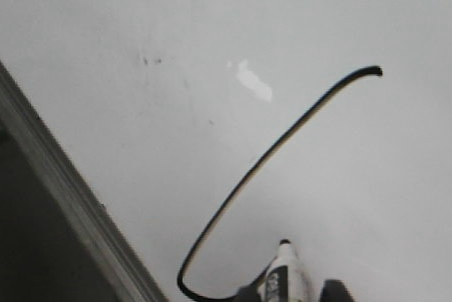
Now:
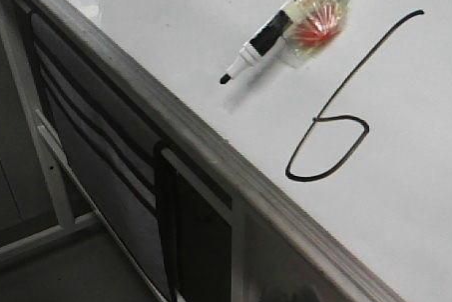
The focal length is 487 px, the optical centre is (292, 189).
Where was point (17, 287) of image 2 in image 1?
out of view
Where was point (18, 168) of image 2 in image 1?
out of view
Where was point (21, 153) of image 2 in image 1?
out of view
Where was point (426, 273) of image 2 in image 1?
out of view
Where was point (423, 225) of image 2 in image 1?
out of view
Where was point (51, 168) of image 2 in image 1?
out of view
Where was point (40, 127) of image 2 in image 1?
out of view
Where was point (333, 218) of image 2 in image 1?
out of view
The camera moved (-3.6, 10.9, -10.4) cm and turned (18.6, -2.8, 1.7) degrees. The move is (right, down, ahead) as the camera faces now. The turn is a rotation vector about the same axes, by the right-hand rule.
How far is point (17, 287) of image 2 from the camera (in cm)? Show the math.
In image 1: out of view, so can't triangulate
Estimated depth: about 125.8 cm
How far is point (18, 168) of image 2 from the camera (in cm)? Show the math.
In image 1: out of view, so can't triangulate
Estimated depth: about 113.3 cm
